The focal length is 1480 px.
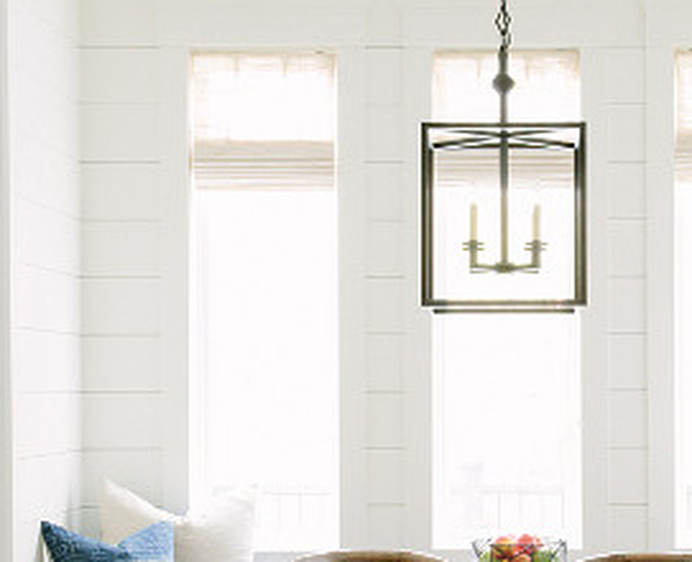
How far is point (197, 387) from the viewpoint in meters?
5.21

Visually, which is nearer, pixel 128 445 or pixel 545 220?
pixel 545 220

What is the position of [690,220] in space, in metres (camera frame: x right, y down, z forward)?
(1.20, -0.21, 5.12)

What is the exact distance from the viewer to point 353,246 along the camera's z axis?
203 inches

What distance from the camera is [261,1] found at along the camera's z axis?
5.24 m

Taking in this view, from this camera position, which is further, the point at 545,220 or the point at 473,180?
the point at 473,180

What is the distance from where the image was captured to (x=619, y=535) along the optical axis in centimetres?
500

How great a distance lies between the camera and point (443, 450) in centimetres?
517

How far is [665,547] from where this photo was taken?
493 centimetres

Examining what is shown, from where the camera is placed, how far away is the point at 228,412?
17.2 feet

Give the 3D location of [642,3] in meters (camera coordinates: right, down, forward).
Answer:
(1.03, -0.96, 5.14)

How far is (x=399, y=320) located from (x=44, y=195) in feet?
4.09

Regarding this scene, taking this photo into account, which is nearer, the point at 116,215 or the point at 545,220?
the point at 545,220

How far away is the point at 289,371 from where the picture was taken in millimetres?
5233

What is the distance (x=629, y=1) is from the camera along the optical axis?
16.9 feet

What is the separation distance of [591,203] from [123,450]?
1826 mm

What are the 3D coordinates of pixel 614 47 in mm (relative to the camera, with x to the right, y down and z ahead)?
(930, -806, 5143)

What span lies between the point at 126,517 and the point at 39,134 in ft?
4.17

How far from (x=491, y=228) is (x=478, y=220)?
0.14 feet

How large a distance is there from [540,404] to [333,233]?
0.95m

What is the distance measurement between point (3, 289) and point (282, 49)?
1.41 metres
